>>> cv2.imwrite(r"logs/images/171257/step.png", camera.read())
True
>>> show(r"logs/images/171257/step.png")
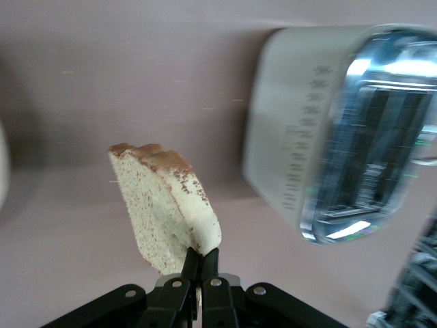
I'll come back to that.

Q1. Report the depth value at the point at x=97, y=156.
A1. 35.6 centimetres

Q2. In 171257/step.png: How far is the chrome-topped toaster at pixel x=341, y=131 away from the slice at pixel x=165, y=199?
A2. 19.1 centimetres

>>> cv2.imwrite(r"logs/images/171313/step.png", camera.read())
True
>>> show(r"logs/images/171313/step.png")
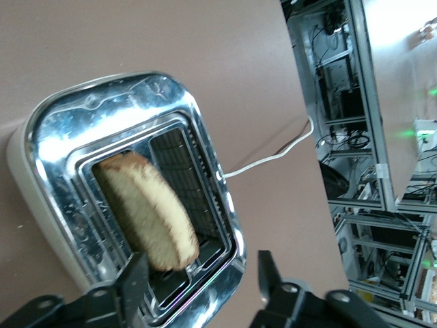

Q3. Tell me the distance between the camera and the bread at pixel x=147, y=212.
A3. 19.4 centimetres

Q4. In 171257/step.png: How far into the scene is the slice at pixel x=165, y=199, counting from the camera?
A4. 15.2 centimetres

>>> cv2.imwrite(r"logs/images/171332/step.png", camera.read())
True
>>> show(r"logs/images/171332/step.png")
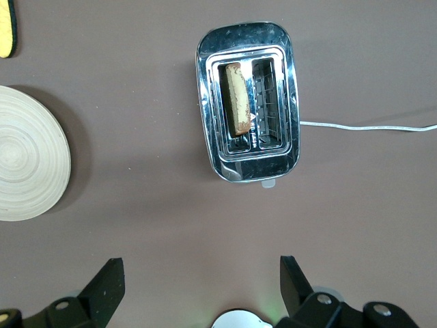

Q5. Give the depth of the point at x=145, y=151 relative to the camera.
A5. 60.9 centimetres

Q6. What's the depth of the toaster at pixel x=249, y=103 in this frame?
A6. 41.2 centimetres

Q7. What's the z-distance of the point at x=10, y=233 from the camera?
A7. 64.9 centimetres

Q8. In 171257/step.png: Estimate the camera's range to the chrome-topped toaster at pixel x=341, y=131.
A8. 25.7 centimetres

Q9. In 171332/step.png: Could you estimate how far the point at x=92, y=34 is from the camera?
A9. 55.8 centimetres

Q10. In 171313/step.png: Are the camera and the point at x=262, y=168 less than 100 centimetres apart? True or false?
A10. True

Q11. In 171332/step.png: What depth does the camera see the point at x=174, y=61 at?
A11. 56.9 centimetres

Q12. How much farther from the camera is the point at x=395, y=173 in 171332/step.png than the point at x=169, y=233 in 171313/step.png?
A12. 43.3 centimetres

